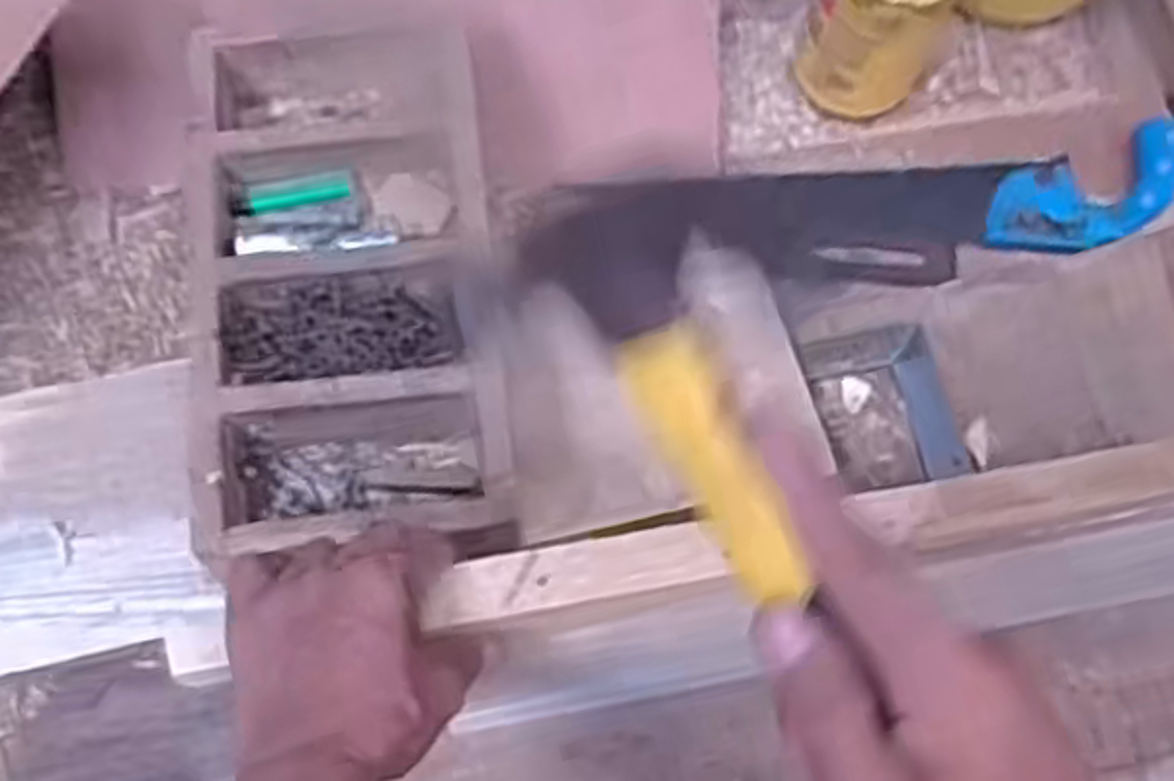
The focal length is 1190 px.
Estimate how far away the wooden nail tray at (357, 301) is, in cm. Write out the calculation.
Endpoints: (312, 32), (353, 532)
True size: about 31.1 cm
Size in pixels = sqrt((353 - 312)^2 + (532 - 32)^2) = 502 px
Distance = focal length * true size / size in pixels = 1190 * 31.1 / 502 = 73.7 cm
